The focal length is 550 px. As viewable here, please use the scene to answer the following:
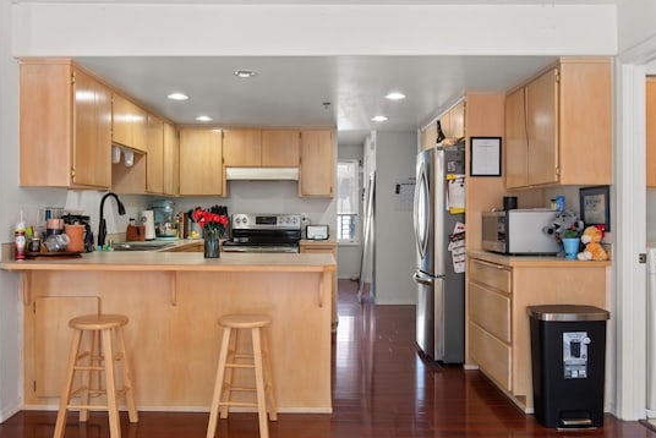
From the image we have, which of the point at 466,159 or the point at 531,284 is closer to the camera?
the point at 531,284

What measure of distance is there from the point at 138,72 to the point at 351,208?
623 centimetres

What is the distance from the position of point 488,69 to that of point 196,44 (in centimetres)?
182

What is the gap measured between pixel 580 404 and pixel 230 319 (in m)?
1.97

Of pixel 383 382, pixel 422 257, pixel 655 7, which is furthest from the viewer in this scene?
pixel 422 257

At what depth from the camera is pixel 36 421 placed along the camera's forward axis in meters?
3.08

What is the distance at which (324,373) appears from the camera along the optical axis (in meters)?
3.26

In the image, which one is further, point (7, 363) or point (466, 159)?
point (466, 159)

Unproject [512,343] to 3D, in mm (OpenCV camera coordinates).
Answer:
(1105, 746, 3298)

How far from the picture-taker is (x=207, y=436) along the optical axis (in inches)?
112

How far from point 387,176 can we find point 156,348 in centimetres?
447

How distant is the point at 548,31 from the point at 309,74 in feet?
4.89

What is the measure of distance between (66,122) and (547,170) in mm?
2970

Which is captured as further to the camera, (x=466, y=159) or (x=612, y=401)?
(x=466, y=159)

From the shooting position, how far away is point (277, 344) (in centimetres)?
327

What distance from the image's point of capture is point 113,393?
279 centimetres

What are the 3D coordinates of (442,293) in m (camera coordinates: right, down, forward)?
(0.90, 0.58, 4.33)

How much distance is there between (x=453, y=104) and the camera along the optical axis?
15.2ft

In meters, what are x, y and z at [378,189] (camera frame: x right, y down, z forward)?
(0.66, -0.39, 7.16)

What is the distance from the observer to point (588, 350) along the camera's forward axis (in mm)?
3004

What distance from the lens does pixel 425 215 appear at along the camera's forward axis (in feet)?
14.9

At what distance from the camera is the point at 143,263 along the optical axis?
3.04 m

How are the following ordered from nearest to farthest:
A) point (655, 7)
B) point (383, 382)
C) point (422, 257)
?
point (655, 7) → point (383, 382) → point (422, 257)
